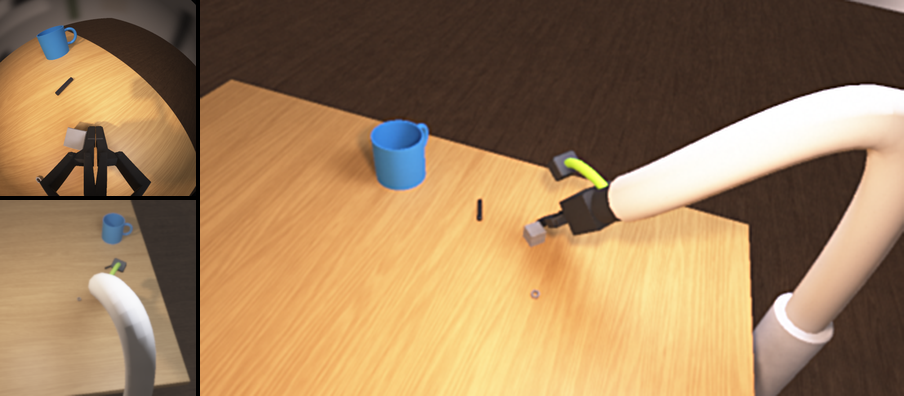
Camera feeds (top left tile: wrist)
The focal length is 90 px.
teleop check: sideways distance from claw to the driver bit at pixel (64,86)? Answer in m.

left by 0.064 m

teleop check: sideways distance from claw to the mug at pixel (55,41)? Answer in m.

left by 0.109 m

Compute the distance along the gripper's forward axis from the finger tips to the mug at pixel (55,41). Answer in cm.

approximately 10.8 cm

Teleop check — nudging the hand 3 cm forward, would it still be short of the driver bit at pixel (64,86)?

yes

